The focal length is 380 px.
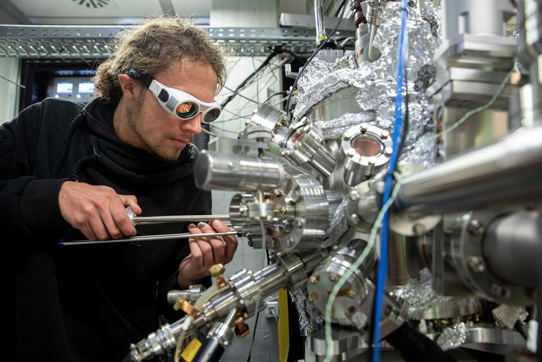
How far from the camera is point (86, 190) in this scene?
84 cm

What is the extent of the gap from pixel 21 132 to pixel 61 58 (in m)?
1.53

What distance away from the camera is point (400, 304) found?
20.8 inches

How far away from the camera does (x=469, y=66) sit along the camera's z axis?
19.7 inches

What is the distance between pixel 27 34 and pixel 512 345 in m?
2.45

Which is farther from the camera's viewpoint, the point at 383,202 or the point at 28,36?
the point at 28,36

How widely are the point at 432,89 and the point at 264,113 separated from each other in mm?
285

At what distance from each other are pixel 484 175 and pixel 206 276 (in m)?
0.98

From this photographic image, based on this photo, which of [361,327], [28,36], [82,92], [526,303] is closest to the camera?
[526,303]

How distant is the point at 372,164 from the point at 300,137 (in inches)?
5.1

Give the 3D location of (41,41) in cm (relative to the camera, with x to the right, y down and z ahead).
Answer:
(-126, -77, 207)

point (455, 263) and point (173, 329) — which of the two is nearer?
point (455, 263)

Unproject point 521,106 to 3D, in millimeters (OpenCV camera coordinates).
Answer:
(288, -86, 435)

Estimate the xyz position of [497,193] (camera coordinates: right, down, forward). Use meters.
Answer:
(0.19, 0.01, 0.31)

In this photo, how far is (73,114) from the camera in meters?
1.24

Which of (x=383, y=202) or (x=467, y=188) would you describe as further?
(x=383, y=202)

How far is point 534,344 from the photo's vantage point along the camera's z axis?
1.60 feet

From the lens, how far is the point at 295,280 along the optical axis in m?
0.63

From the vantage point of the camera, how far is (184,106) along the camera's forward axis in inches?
39.6

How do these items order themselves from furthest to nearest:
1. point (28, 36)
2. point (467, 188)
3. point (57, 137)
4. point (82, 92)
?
point (82, 92) → point (28, 36) → point (57, 137) → point (467, 188)

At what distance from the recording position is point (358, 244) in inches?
22.6

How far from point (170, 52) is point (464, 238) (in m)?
1.04

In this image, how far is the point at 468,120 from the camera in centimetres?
51
